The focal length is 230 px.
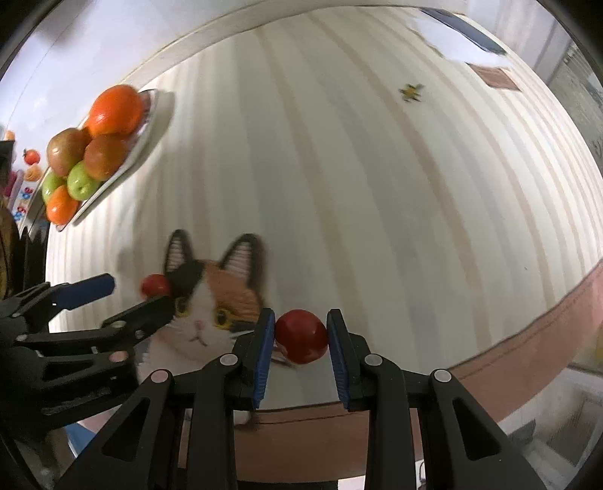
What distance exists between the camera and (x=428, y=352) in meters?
0.127

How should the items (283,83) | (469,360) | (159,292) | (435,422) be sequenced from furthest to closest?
(283,83) → (159,292) → (469,360) → (435,422)

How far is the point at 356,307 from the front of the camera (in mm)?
142

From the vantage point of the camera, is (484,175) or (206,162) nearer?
(484,175)

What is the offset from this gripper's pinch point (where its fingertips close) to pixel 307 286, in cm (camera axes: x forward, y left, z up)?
(2.1, -0.4, 1.7)

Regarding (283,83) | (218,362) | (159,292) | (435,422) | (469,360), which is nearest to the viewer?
(435,422)

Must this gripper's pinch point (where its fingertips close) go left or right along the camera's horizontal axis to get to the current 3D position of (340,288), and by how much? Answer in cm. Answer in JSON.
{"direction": "right", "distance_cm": 2.5}

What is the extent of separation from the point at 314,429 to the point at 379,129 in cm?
23.1

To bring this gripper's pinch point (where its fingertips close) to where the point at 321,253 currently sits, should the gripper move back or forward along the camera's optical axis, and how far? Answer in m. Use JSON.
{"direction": "forward", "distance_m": 0.023}

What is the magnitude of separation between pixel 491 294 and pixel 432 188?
8.8 cm

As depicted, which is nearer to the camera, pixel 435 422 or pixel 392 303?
pixel 435 422

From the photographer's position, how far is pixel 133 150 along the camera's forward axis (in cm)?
18.4

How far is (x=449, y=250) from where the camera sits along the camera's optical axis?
134 mm

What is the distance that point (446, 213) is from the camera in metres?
0.137

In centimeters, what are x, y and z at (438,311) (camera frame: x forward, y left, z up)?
(13.0, -9.0, -3.6)

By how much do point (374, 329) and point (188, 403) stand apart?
0.375ft

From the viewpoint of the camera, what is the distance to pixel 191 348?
16.1cm

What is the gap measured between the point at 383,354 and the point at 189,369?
14.9 cm

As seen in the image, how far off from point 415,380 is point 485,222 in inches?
5.24

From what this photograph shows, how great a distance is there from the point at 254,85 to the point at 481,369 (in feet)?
1.057

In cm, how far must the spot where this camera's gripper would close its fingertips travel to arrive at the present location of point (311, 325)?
1.8

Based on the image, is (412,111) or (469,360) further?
(412,111)

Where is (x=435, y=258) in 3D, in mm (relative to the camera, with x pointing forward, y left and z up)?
(135, -90, -2)

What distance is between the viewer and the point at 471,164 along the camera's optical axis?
136mm

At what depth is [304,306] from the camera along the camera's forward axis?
0.149 m

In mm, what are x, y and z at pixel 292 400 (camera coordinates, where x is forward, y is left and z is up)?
(141, 5, -100)

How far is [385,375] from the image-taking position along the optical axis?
65mm
